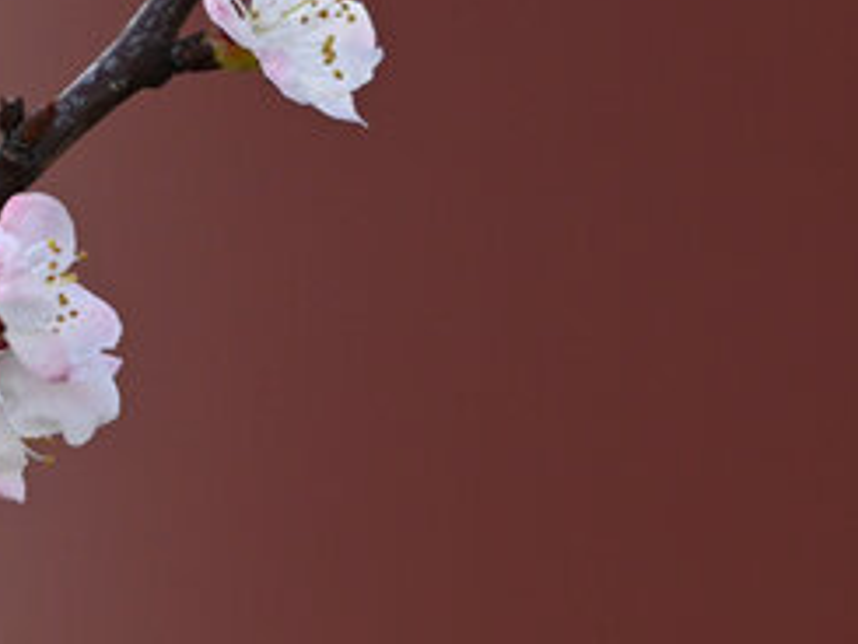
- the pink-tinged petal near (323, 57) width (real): 1.1cm
